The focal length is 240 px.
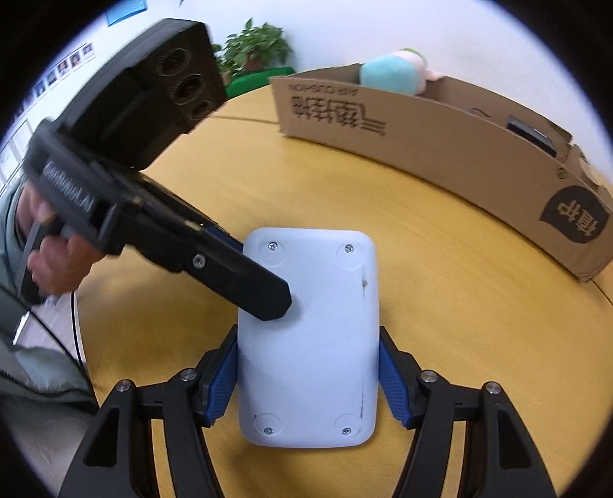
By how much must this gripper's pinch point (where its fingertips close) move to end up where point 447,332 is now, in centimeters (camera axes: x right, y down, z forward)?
(10.0, 1.3, 1.4)

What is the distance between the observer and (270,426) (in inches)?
3.78

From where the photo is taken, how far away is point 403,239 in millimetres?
195

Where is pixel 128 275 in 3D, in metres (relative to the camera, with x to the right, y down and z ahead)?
(-0.208, 0.013, 0.214)

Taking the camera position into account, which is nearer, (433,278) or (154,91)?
(154,91)

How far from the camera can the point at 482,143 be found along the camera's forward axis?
15.7cm

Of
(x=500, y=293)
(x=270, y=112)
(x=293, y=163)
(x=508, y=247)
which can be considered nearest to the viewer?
(x=500, y=293)

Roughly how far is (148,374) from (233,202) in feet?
0.66

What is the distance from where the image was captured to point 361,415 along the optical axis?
97 mm

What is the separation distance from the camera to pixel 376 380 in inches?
4.03

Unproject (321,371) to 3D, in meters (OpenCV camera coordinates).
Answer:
(0.006, 0.051, 0.102)

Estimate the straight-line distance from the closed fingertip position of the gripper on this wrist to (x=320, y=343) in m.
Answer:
0.02

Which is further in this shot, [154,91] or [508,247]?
[508,247]

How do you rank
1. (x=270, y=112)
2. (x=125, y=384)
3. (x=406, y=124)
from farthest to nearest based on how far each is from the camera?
(x=270, y=112)
(x=406, y=124)
(x=125, y=384)

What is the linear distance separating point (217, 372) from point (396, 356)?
0.07 meters

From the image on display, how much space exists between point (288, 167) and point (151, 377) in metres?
0.28

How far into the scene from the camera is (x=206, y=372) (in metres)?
0.08

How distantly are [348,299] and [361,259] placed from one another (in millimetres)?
22

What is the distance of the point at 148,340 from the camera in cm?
16.7

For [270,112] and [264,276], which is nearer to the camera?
[264,276]

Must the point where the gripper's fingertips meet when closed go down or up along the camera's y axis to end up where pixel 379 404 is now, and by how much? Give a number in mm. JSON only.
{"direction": "down", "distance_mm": 51}

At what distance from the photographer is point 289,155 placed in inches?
11.80

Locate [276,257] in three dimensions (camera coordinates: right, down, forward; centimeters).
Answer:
(-1.5, -0.3, 11.3)

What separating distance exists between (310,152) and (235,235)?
0.16 m

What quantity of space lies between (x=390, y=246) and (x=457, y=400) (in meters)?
0.15

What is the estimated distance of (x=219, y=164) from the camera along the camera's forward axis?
1.046ft

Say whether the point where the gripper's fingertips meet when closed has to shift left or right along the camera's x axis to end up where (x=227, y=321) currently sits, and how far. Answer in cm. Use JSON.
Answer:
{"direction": "left", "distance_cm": 6.4}
